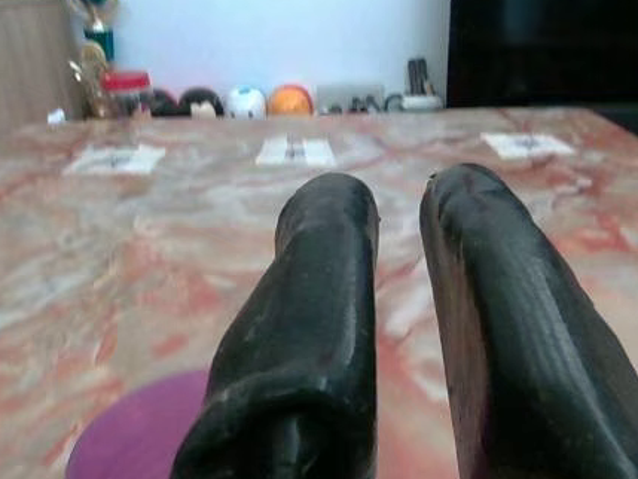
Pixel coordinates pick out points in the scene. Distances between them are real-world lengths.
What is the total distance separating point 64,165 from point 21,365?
40.6 cm

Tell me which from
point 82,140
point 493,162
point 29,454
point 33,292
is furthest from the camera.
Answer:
point 82,140

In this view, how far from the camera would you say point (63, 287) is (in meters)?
0.450

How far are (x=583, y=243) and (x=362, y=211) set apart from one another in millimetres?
440

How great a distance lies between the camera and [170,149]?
771 millimetres

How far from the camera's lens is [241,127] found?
0.875 meters

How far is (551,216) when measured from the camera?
1.707ft

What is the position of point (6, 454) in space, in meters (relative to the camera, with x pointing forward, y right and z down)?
(0.301, -0.147, 0.102)

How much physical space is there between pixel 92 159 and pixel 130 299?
36.6 cm

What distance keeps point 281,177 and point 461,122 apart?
0.328 m

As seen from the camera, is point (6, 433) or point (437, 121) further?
point (437, 121)

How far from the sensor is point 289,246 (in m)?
0.074

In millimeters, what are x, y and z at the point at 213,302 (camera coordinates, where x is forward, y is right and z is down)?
(417, -71, 42)

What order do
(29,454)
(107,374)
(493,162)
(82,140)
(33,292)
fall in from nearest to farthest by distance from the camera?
(29,454), (107,374), (33,292), (493,162), (82,140)

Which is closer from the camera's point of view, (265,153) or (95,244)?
(95,244)

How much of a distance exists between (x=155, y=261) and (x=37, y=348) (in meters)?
0.118

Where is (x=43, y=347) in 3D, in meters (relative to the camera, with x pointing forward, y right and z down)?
(0.383, -0.166, 0.065)

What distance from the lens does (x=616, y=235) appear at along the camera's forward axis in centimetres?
48.0

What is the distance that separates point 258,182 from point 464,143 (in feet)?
0.915

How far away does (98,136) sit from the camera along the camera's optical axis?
2.750 feet

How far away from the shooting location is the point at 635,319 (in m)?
0.369

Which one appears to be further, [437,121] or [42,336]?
[437,121]

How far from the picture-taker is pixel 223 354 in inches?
2.77
